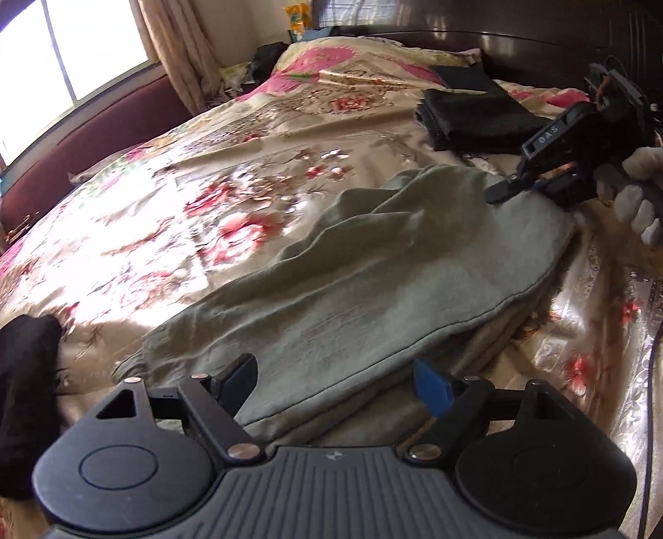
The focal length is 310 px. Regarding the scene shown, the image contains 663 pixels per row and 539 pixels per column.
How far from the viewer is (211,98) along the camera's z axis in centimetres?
177.7

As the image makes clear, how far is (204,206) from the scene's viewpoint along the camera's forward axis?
0.431 meters

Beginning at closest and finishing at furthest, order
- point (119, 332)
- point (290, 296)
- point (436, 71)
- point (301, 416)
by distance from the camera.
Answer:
1. point (301, 416)
2. point (290, 296)
3. point (119, 332)
4. point (436, 71)

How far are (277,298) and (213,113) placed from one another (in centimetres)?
113.2

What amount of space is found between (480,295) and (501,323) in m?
0.024

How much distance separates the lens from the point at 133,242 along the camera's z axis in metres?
0.411

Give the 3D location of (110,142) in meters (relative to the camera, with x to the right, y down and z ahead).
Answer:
(-1.490, -0.972, 1.486)

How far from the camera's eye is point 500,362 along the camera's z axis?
180 millimetres

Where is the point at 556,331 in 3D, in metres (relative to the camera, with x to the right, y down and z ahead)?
(0.158, 0.030, 0.177)

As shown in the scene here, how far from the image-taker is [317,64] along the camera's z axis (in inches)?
32.82

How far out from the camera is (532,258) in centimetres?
20.2

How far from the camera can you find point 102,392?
0.224 metres

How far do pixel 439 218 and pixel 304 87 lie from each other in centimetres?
79.9

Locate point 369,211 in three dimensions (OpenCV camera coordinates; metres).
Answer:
(0.034, -0.073, 0.286)

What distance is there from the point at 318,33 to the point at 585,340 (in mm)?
1538

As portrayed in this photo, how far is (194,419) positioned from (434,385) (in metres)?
0.085

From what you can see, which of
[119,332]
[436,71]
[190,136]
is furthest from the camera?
[190,136]

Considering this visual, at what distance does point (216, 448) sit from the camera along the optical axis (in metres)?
0.062

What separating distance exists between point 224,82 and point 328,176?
6.577 ft

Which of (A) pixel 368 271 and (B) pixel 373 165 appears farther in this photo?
(B) pixel 373 165

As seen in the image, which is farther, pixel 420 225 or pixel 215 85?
pixel 215 85

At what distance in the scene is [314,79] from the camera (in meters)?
0.822
